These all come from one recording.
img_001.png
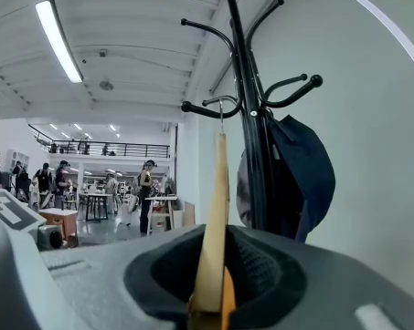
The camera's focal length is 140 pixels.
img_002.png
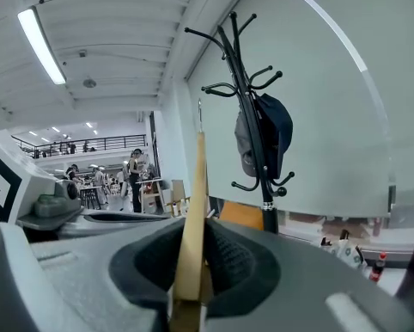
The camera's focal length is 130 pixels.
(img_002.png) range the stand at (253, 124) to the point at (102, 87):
288.5 centimeters.
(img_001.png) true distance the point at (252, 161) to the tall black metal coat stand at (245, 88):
14.7 centimeters.
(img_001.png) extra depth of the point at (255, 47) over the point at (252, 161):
67.5 centimeters.
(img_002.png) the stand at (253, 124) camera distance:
39.0 centimeters.
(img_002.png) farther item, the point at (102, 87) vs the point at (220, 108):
The point at (102, 87).
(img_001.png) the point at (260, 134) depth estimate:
21.9 centimeters.
